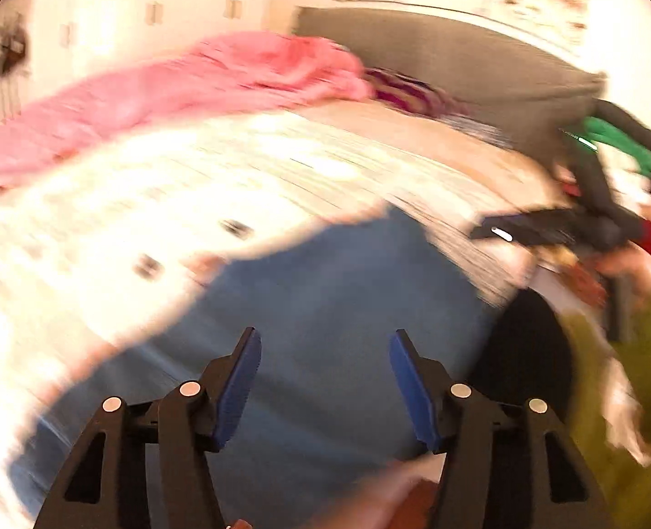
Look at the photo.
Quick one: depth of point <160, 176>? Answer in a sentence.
Measured from the camera, point <160, 176> is 15.3in away.
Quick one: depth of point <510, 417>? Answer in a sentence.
Measured from the camera, point <510, 417> is 2.4in away.
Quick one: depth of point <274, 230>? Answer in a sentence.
Measured from the camera, point <274, 230> is 12.7in away.
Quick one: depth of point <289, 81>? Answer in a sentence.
Measured from the camera, point <289, 81> is 30.4in away.
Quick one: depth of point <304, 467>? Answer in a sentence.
Measured from the camera, point <304, 467> is 5.4in away.
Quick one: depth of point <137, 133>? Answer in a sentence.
Measured from the camera, point <137, 133> is 22.0in away.
